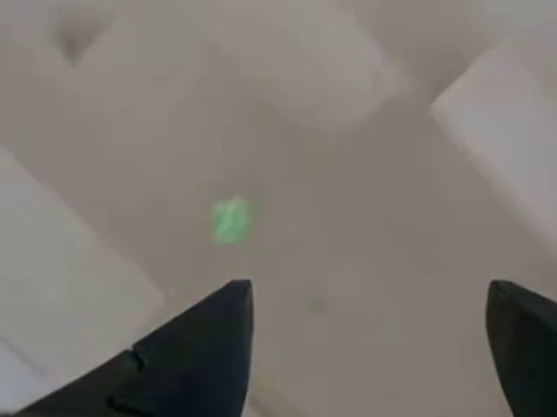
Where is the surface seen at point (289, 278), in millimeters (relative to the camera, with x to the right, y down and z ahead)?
(6, 32, 248)

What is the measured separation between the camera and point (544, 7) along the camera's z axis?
22.2 cm

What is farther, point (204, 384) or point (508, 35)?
point (508, 35)

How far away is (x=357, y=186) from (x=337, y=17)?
72mm

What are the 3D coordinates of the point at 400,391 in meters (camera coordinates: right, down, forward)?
(0.061, 0.091, 0.260)

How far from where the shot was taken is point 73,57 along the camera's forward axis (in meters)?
0.227

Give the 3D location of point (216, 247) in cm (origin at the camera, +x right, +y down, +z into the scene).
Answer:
(-2.7, 1.7, 24.4)

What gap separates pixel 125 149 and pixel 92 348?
94 mm

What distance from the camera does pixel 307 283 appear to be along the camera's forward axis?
0.248m

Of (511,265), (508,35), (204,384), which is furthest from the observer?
(511,265)

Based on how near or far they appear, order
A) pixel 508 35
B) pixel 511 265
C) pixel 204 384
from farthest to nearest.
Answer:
1. pixel 511 265
2. pixel 508 35
3. pixel 204 384

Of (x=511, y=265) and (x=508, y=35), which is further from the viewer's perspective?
(x=511, y=265)

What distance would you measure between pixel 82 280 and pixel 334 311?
11.5cm

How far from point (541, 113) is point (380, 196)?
0.266 ft

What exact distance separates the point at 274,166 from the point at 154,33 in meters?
0.073

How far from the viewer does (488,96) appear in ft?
0.755

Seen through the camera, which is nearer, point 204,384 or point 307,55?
point 204,384

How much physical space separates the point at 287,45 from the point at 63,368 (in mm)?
178

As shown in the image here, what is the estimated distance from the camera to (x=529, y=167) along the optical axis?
0.237 metres

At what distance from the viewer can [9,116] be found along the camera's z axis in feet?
0.763

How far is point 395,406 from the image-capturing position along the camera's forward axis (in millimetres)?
262

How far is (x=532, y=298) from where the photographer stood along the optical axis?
9.3 cm

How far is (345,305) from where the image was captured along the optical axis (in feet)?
0.822
